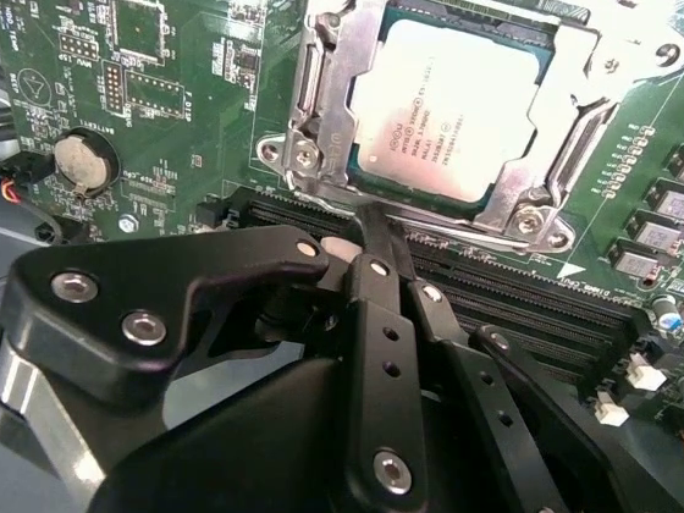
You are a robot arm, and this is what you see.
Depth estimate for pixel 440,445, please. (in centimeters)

approx. 8.1 cm

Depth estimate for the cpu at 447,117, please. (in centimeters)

approx. 13.1 cm

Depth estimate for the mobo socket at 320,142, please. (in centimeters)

approx. 14.4 cm

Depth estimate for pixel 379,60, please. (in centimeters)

approx. 12.7 cm

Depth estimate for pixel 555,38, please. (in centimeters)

approx. 11.6 cm

